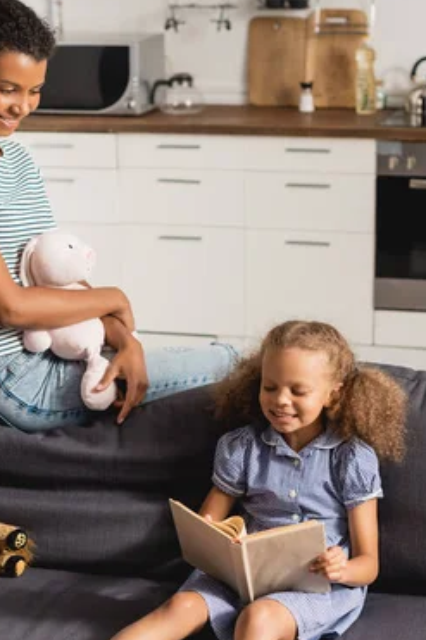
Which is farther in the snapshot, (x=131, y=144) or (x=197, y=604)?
(x=131, y=144)

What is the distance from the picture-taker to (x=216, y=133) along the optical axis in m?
5.02

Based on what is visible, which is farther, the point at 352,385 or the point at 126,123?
the point at 126,123

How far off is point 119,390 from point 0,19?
2.47ft

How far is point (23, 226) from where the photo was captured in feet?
9.43

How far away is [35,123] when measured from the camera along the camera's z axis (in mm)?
5123

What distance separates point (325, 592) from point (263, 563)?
133mm

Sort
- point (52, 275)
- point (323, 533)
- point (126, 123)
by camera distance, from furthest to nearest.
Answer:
point (126, 123) > point (52, 275) > point (323, 533)

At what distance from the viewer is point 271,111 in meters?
5.42

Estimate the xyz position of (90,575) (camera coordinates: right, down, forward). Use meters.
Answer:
(-0.23, 0.49, 2.78)

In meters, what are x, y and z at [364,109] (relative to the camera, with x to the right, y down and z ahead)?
(0.55, -0.76, 5.34)

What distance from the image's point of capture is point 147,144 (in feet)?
16.7

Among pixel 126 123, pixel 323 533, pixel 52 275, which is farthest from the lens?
pixel 126 123

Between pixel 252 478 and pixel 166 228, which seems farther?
pixel 166 228

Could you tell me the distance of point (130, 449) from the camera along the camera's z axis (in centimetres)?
281

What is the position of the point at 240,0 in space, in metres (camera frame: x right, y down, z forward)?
(0.10, -1.20, 5.54)

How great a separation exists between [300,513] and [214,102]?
326cm

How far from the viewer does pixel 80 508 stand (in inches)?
110

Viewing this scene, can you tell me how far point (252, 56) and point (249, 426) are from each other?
3114mm

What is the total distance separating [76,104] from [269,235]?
830mm

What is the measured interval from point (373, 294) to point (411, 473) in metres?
2.43

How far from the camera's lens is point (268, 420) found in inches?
104

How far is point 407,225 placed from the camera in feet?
16.3
